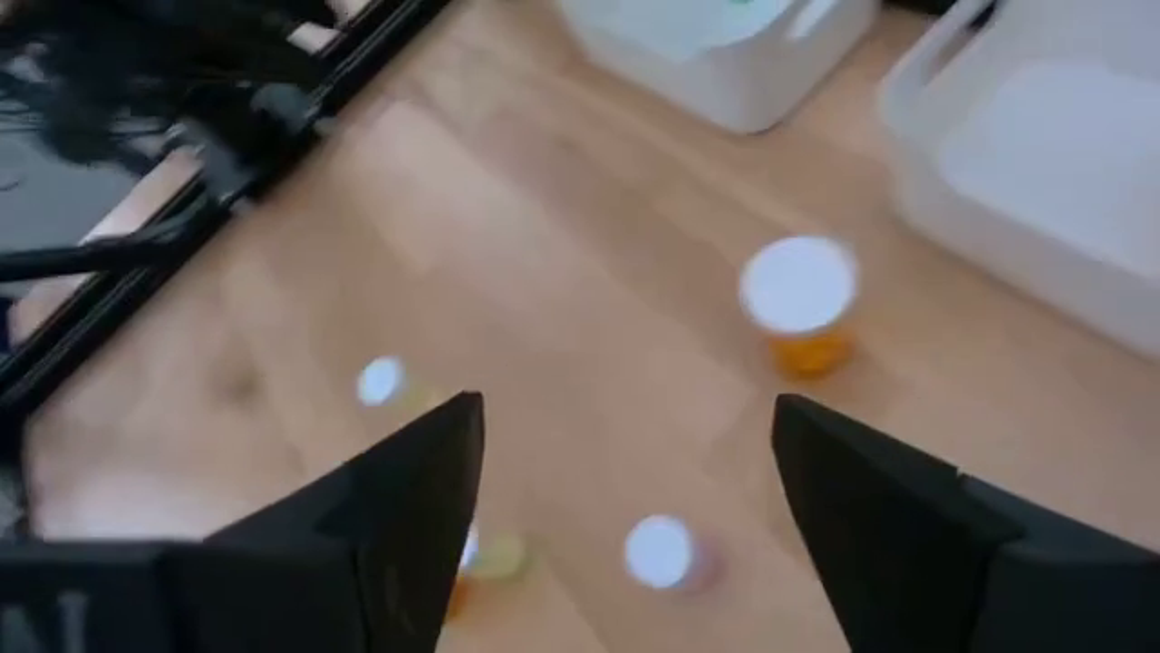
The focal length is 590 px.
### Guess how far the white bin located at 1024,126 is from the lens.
~11.8in

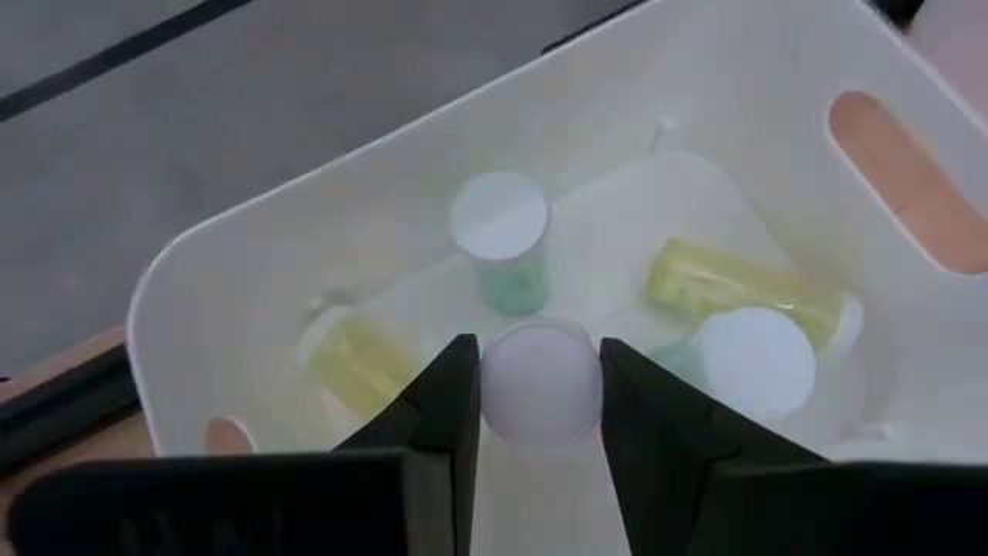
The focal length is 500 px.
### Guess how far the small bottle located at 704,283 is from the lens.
~7.3in

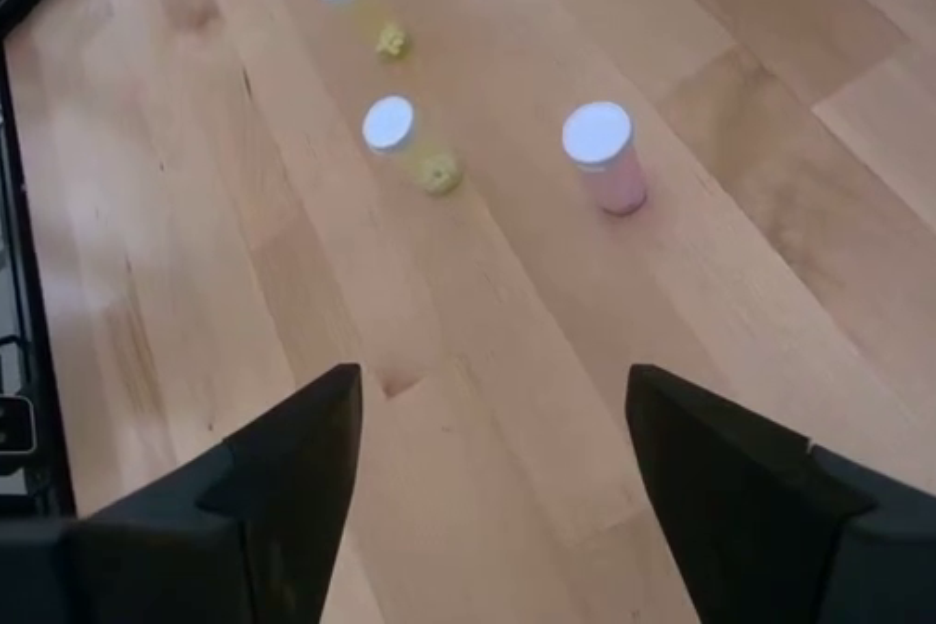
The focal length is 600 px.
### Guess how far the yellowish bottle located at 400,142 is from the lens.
~10.7in

